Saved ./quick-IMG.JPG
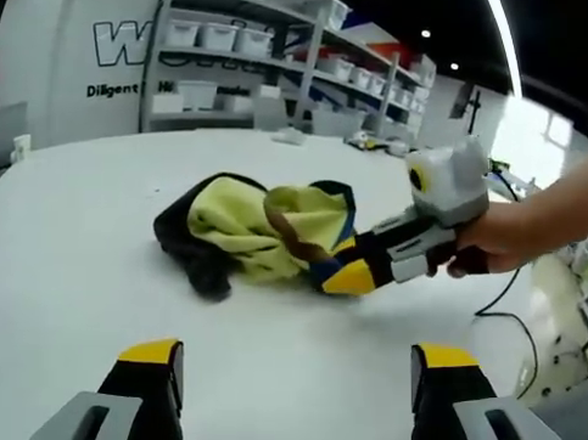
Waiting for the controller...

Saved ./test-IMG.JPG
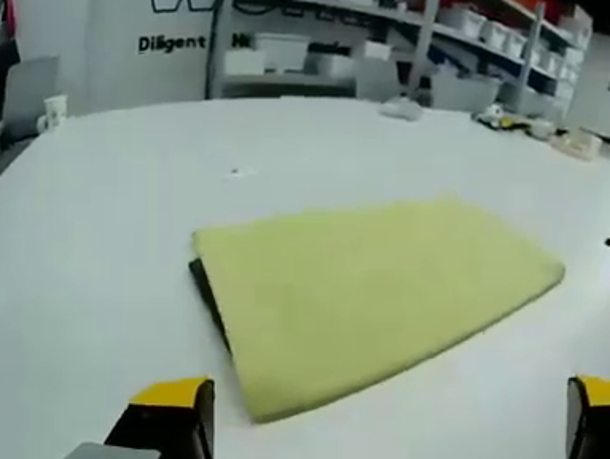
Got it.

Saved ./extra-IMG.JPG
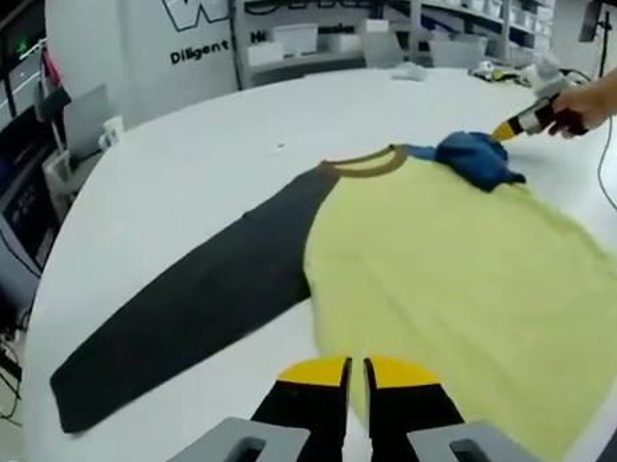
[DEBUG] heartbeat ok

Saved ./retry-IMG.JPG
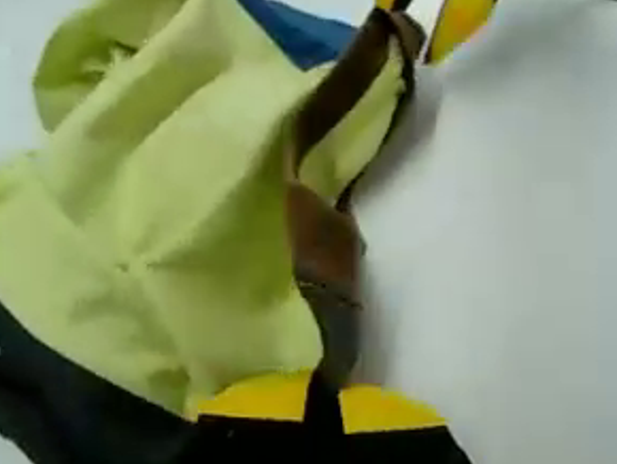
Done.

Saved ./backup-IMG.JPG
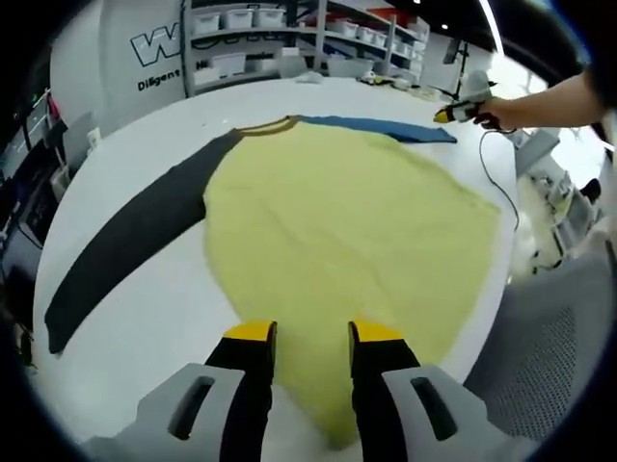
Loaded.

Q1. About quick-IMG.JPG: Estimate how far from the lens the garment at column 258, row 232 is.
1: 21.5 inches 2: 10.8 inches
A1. 2

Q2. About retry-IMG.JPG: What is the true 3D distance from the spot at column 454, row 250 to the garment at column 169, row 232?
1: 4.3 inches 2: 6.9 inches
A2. 1

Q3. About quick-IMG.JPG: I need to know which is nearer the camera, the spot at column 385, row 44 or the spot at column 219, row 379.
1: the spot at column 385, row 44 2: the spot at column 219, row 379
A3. 2

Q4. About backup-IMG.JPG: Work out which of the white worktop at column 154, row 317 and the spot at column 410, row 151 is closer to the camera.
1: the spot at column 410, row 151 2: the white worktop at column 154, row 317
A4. 2

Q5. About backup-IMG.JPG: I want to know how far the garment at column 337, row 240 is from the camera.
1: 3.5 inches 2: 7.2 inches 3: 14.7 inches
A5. 2

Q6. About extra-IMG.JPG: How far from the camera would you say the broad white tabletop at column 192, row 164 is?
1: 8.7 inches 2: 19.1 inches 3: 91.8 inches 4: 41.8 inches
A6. 2

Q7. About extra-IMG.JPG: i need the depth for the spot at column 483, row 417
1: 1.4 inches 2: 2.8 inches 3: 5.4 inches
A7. 3

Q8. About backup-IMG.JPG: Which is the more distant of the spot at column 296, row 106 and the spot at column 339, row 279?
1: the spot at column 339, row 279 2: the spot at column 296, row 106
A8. 2

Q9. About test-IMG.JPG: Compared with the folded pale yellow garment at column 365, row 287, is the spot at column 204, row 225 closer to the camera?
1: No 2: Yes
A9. 1

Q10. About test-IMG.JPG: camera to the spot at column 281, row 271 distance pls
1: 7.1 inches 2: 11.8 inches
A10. 2

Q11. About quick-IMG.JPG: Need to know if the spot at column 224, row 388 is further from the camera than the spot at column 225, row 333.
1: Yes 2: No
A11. 2

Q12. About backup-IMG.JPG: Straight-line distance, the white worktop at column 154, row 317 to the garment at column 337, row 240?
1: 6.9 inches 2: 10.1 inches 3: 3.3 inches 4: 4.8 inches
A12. 1

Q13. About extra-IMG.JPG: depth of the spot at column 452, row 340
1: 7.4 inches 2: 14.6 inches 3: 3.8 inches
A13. 1

